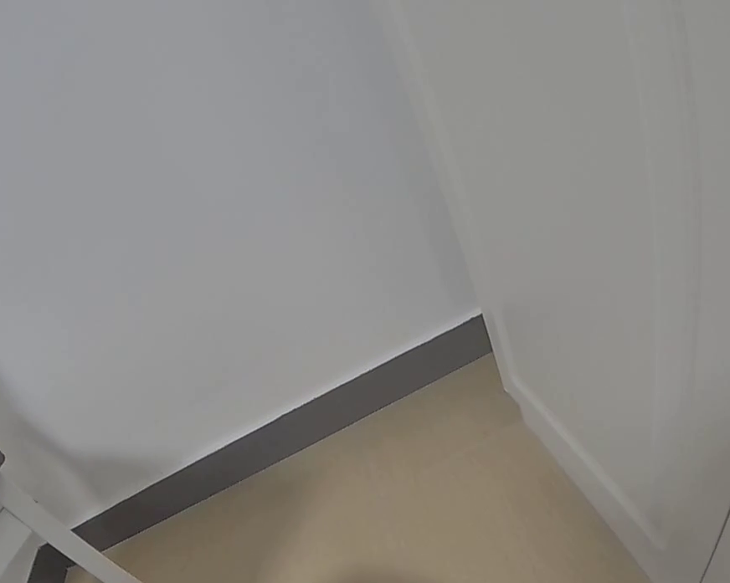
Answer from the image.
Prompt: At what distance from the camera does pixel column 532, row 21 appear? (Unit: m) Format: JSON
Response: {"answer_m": 0.204}

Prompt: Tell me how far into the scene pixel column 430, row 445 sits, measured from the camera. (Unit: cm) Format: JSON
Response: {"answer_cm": 68.9}

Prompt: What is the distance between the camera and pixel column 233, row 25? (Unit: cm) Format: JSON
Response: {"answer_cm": 54.5}

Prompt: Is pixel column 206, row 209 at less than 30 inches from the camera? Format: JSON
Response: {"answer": true}

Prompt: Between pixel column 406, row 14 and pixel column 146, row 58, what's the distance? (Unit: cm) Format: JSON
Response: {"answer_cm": 38.6}

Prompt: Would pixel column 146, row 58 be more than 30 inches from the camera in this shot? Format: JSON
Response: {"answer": false}

